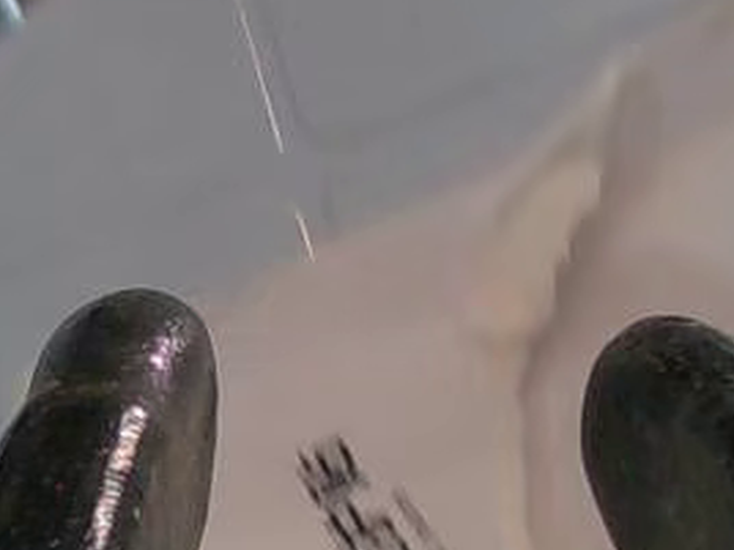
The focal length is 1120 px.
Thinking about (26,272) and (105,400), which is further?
(26,272)

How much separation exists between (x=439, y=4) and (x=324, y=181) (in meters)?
0.058

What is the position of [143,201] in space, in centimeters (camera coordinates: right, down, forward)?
(-4.4, -1.5, 21.8)

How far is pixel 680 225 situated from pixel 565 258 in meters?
0.019

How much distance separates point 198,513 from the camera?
3.39 inches

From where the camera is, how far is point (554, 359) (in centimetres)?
16.2

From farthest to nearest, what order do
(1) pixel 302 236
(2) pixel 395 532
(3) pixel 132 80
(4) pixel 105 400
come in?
(3) pixel 132 80 → (1) pixel 302 236 → (2) pixel 395 532 → (4) pixel 105 400

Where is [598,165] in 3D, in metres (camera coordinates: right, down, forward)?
(0.039, -0.019, 0.189)

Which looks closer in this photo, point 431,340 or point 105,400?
point 105,400

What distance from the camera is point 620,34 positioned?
21.9cm

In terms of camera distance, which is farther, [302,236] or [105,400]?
[302,236]

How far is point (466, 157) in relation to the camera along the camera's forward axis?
20.3 cm

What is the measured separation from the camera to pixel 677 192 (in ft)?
0.593

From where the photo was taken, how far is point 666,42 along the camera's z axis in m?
0.213

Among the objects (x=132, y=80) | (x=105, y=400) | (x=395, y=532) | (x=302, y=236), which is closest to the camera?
(x=105, y=400)

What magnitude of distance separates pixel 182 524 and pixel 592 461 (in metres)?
0.040

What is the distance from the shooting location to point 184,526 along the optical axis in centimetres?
8.0

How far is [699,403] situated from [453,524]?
0.065 m

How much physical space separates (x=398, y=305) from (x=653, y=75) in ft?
0.224

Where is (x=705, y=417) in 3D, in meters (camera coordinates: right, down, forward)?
(0.025, 0.010, 0.082)

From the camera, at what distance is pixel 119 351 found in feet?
0.266

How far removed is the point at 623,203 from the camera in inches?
7.14

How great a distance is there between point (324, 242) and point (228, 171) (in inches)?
1.31
